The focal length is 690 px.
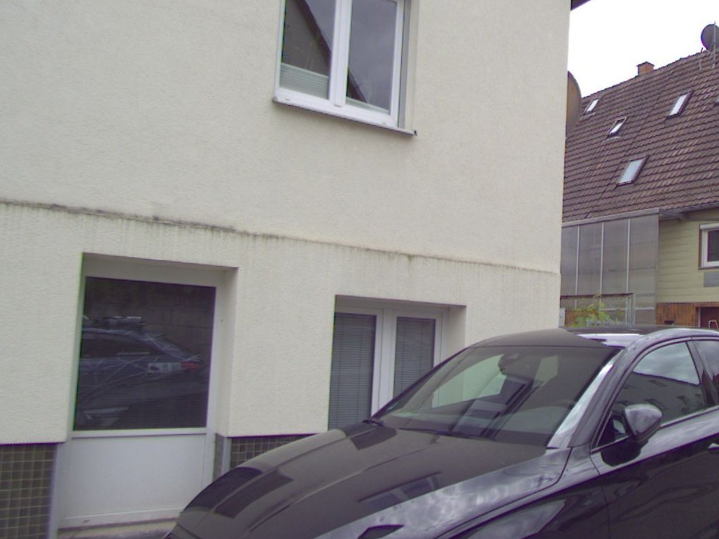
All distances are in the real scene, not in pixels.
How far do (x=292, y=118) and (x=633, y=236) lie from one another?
50.2 ft

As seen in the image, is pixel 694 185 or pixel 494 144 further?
pixel 694 185

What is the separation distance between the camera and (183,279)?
17.8 ft

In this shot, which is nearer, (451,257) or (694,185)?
(451,257)

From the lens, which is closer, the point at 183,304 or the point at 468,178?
the point at 183,304

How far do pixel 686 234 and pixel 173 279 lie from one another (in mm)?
16755

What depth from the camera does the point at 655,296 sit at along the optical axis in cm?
1772

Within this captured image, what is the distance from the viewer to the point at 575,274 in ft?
67.2

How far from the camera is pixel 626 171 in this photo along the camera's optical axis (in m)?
22.0

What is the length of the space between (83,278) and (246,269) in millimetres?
1071

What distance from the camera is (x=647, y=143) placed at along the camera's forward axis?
73.4 ft

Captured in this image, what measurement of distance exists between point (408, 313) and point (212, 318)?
1.71 meters

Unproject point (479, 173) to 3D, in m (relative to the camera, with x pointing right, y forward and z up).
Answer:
(1.10, 6.29, 0.84)

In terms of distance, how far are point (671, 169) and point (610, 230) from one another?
314cm

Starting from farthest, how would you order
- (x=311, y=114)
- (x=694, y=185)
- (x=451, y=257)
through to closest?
(x=694, y=185) > (x=451, y=257) > (x=311, y=114)

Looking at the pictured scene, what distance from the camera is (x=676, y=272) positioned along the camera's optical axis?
18.6m

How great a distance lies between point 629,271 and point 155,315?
15.9 metres

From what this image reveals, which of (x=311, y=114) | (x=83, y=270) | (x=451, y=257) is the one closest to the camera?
(x=83, y=270)

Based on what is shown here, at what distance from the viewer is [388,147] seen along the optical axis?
5918 millimetres

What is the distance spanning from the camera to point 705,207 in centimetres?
1787

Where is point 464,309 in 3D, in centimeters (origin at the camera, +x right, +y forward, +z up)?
(94, 616, -35)

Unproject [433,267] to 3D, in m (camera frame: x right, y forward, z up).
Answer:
(0.64, 5.95, 0.02)

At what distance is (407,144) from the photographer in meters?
5.99
